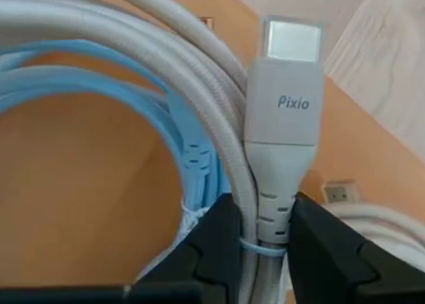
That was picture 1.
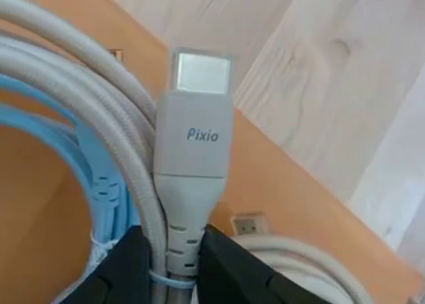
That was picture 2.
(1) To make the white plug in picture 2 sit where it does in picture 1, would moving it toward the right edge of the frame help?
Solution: Yes
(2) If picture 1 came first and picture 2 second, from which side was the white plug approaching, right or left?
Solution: Right
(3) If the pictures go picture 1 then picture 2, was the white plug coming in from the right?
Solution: Yes
